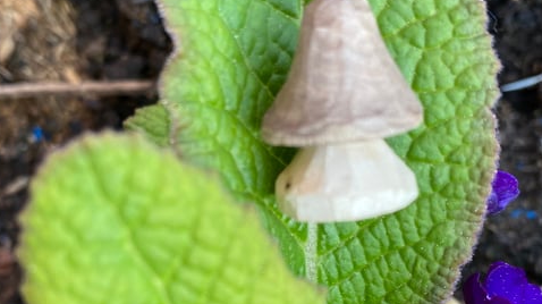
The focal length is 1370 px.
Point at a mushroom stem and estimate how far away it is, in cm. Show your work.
Position in the image: (345, 183)
Endpoints: (276, 188), (414, 176)
Size in the image = sqrt((414 - 276)**2 + (188 - 176)**2) = 139 px
Real size ~ 2.0 cm
Distance from the camera = focal length * real size / size in the image = 1370 * 2.0 / 139 = 19.7 cm
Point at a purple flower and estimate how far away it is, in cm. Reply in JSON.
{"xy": [501, 192], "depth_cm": 24.5}
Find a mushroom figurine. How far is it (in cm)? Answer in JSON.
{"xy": [343, 117], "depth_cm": 18.8}
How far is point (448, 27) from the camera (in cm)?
21.9
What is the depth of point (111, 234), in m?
0.17
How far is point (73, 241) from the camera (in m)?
0.17
